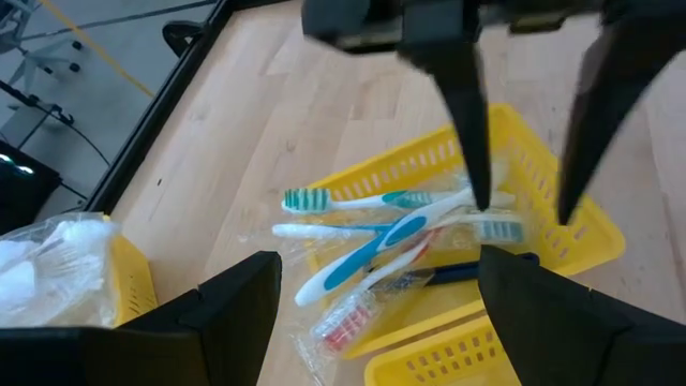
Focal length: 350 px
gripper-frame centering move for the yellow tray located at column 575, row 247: 11 centimeters to the right, 3 centimeters down
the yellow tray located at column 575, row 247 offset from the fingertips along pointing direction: 7 centimeters
